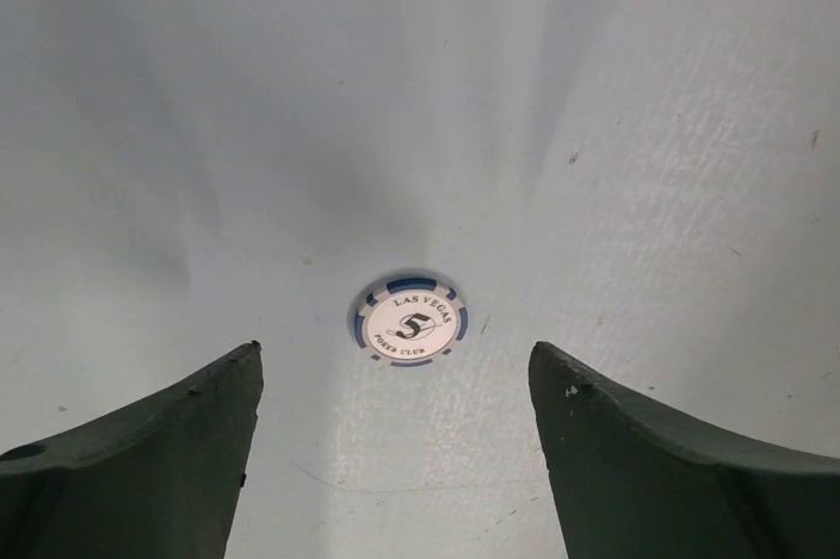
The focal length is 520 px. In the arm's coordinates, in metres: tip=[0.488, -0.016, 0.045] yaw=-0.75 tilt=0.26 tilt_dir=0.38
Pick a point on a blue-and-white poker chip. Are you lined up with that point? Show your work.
Blue-and-white poker chip: pixel (411, 321)
Where the gripper would land: (384, 292)
Error right in the picture: about 0.009 m
Error up in the picture: about -0.014 m
Picture right, in the arm's axes = (cos(yaw), sin(yaw)) = (cos(-0.75), sin(-0.75)) = (0.732, -0.682)
Picture up, in the arm's axes = (-sin(yaw), cos(yaw)) = (0.682, 0.732)
Move = error right * picture right + error up * picture up = 0.009 * (0.732, -0.682) + (-0.014) * (0.682, 0.732) = (-0.003, -0.016) m
New position = tip + move = (0.488, -0.016) + (-0.003, -0.016) = (0.485, -0.032) m
Distance to move = sqrt((-0.003)^2 + (-0.016)^2) = 0.016 m
Lined up (within 0.02 m)? 0.016 < 0.02, so yes
